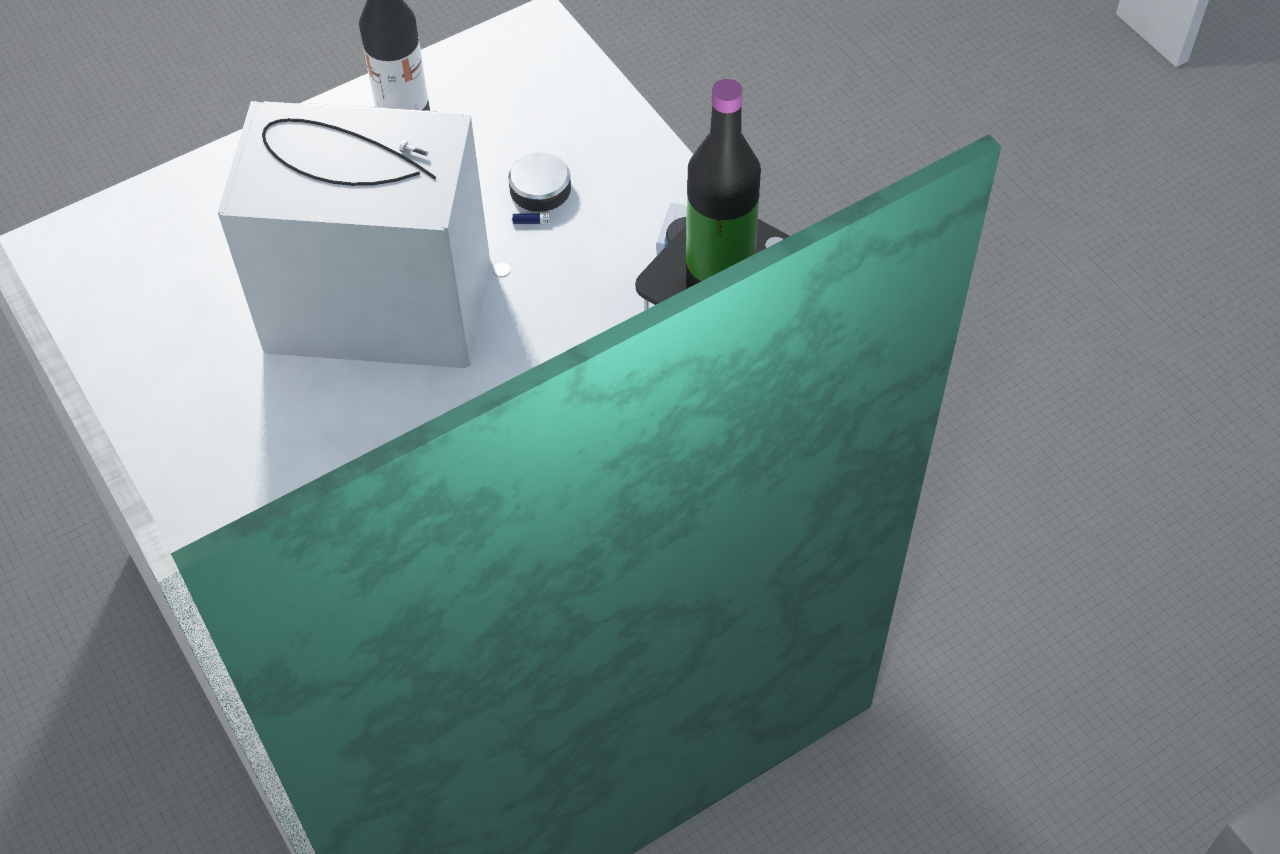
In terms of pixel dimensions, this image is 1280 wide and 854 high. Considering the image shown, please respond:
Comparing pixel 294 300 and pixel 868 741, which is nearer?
pixel 294 300

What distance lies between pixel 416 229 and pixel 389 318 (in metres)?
0.19

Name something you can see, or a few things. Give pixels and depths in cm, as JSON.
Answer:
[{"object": "battery", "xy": [530, 218], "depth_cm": 236.3}]

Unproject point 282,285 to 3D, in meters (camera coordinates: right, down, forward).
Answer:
(-0.438, -0.174, 2.133)

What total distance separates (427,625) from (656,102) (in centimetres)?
206.6

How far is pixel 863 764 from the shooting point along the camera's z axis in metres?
2.85

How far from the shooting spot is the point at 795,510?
2.15m

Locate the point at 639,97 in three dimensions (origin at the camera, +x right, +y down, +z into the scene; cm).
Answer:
(-0.1, -47.4, 250.3)

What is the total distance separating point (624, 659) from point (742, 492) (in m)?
0.30

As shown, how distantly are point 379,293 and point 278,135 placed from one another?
0.22 m

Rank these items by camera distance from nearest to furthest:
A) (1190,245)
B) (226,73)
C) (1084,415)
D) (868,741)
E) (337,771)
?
(337,771), (868,741), (1084,415), (1190,245), (226,73)

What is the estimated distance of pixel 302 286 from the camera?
2.13 m

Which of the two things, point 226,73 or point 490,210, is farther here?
point 226,73

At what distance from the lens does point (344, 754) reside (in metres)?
1.95

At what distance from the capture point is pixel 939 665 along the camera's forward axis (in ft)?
9.67

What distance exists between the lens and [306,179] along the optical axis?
205.9 cm

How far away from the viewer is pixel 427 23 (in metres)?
3.82

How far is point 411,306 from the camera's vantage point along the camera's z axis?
214.3 centimetres
